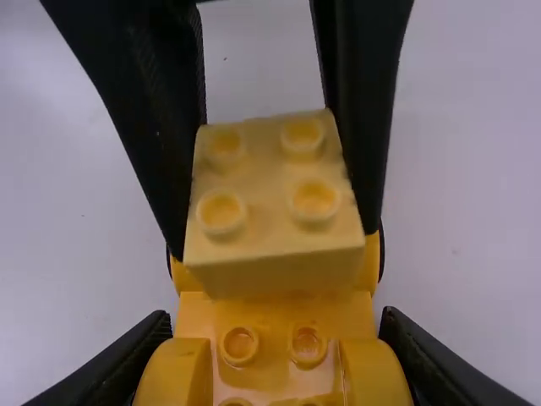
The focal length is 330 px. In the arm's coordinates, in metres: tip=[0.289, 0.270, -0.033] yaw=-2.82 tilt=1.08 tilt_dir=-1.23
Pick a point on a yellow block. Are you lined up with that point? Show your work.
Yellow block: at (275, 227)
Spot straight below the gripper: (273, 328)
Error right in the image ≈ 0.003 m
Error up in the image ≈ 0.008 m
Image right, in the arm's axes = (cos(yaw), sin(yaw)) = (cos(-2.82), sin(-2.82)) = (-0.949, -0.316)
Image up, in the arm's axes = (-sin(yaw), cos(yaw)) = (0.316, -0.949)
Move = error right * image right + error up * image up = 0.003 * (-0.949, -0.316) + 0.008 * (0.316, -0.949) = (0.000, -0.009) m
Goal = tip + move = (0.289, 0.270) + (0.000, -0.009) = (0.289, 0.261) m
Length of the move = sqrt(0.000^2 + (-0.009)^2) = 0.009 m
Lined up (within 0.02 m)? 0.009 < 0.02, so yes
